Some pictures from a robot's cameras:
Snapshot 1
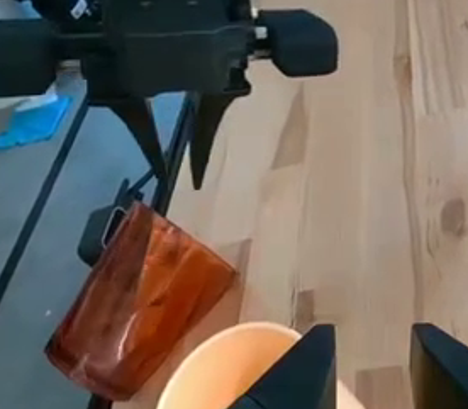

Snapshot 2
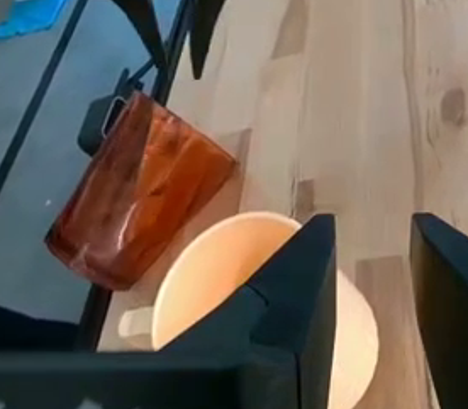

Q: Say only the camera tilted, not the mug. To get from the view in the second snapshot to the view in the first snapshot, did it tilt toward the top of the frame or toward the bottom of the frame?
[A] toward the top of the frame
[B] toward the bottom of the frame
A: [A]
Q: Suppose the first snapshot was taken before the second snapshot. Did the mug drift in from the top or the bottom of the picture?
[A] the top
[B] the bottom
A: [B]
